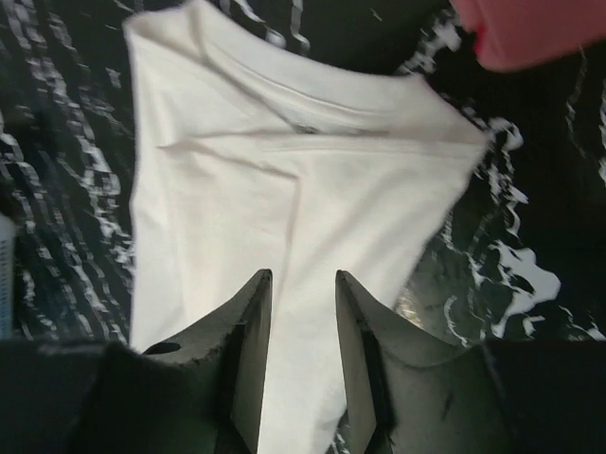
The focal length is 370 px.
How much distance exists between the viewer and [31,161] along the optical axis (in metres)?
0.408

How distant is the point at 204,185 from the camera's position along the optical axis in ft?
0.938

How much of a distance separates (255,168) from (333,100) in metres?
0.073

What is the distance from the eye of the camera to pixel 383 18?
19.0cm

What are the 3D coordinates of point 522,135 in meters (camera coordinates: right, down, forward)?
(0.104, -0.046, 0.177)

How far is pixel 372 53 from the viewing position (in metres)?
0.198

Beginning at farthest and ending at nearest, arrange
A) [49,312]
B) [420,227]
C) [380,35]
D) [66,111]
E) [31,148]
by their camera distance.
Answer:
[49,312]
[31,148]
[66,111]
[420,227]
[380,35]

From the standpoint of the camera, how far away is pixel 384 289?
24.1cm

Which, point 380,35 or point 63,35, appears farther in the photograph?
point 63,35

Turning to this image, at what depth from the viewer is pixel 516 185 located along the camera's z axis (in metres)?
0.185

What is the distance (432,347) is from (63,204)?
0.444m

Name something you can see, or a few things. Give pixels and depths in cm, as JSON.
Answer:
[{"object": "red shirt", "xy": [530, 33], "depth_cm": 12.7}]

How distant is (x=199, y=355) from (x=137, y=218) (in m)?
0.307

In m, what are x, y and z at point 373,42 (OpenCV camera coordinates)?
(0.036, -0.101, 0.196)

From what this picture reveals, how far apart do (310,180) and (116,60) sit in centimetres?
19.3

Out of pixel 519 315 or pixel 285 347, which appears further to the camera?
pixel 285 347

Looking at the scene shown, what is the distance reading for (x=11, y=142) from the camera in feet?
1.361

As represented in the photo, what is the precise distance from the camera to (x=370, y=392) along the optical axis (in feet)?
0.233
